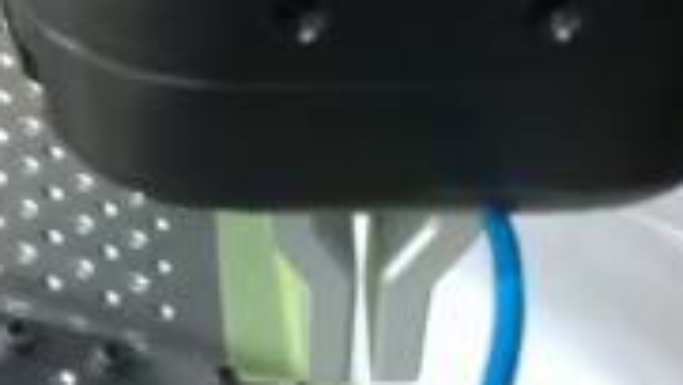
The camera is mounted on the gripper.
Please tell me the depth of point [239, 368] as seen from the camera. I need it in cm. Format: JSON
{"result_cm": 38.5}
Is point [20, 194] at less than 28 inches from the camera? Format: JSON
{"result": true}
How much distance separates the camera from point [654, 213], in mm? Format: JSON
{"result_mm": 647}
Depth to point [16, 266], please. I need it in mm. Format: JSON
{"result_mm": 363}
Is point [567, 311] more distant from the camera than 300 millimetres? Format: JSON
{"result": true}
